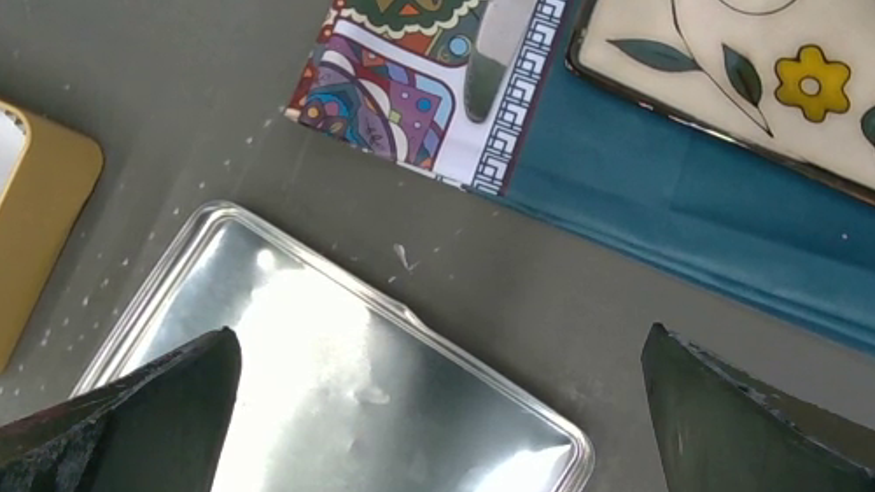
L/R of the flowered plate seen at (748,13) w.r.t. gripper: right
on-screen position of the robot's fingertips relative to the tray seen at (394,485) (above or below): above
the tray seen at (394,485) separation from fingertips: 157 mm
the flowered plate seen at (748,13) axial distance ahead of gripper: 183 mm
